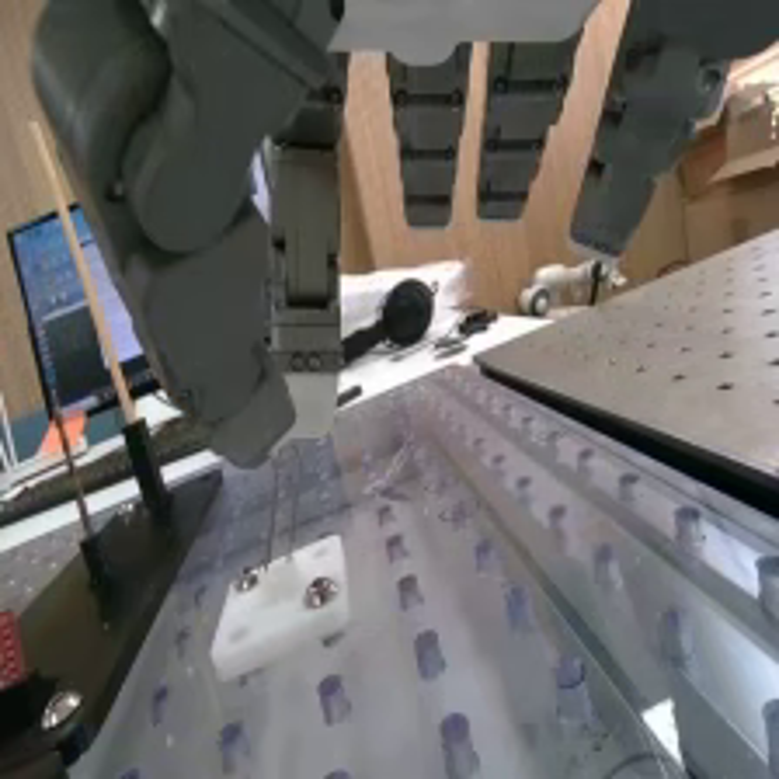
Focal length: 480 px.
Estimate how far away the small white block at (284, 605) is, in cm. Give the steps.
Physical span: about 4.0 cm
Opposite edges: (216, 634), (344, 581)
Span in the image = sqrt((344 - 216)^2 + (634 - 581)^2) = 139 px
Depth = focal length * physical span / span in the image = 480 * 4.0 / 139 = 13.8 cm
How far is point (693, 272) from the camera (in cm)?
38.4
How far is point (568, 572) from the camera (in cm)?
12.4
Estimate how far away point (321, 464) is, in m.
0.272
